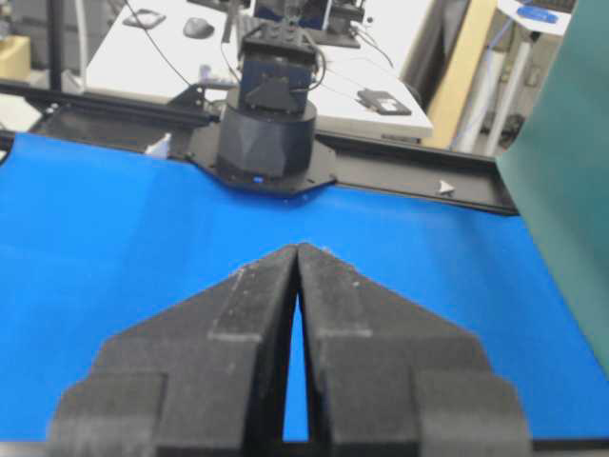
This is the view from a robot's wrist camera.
Please determine whether the spot at pixel [586, 294] is closer to the camera than the spot at pixel [165, 16]. Answer yes or no. -> Yes.
In the actual world, the spot at pixel [167, 229] is how far from the spot at pixel [586, 294]? Roughly is fine. Tell me briefly. -> About 429 mm apart.
I want to know how far the spot at pixel [536, 334] is from the spot at pixel [436, 265]. Roughly is fine. Tell me briefly. -> Straight line: 129 mm.
